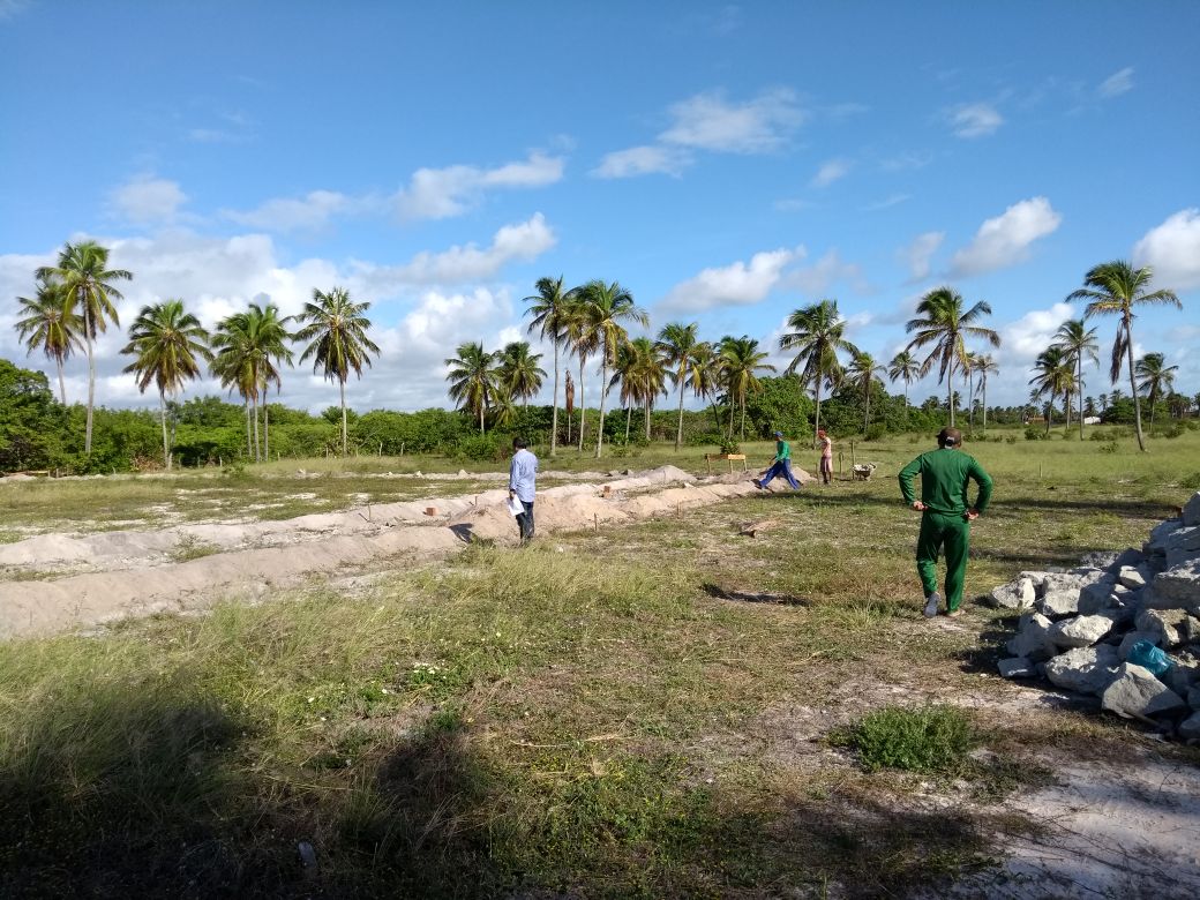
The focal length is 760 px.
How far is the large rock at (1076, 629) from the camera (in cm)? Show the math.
Endpoints: (1047, 635), (1113, 626)
Real span: about 43.0 cm
Span in pixels = sqrt((1113 - 1047)^2 + (635 - 626)^2) = 67 px
Distance from the camera = focal length * real span / span in pixels = 760 * 43.0 / 67 = 487.8 cm
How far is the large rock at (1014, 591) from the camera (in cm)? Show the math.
Endpoints: (990, 603), (1034, 585)
Real span: about 40.9 cm
Span in pixels = sqrt((1034 - 990)^2 + (603 - 585)^2) = 48 px
Distance from the camera = focal length * real span / span in pixels = 760 * 40.9 / 48 = 647.6 cm
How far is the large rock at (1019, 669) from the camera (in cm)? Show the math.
Endpoints: (998, 669), (1035, 666)
Real span: about 24.1 cm
Span in pixels = sqrt((1035 - 998)^2 + (669 - 666)^2) = 37 px
Distance from the camera = focal length * real span / span in pixels = 760 * 24.1 / 37 = 495.0 cm
